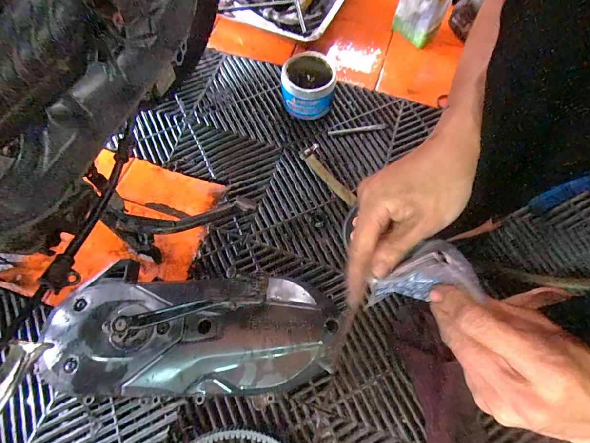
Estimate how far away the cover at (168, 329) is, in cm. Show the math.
Edges: (42, 329), (338, 327)
True span ≈ 40.1 cm
Span in pixels = √((338 - 42)² + (329 - 327)²) = 296 px
Focal length ≈ 320 px
Distance = focal length · true span / span in pixels = 320 · 40.1 / 296 = 43.4 cm
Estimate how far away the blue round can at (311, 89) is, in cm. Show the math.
Edges: (308, 51), (308, 120)
True span ≈ 13.4 cm
Span in pixels = 120 - 51 = 69 px
Distance = focal length · true span / span in pixels = 320 · 13.4 / 69 = 62.1 cm
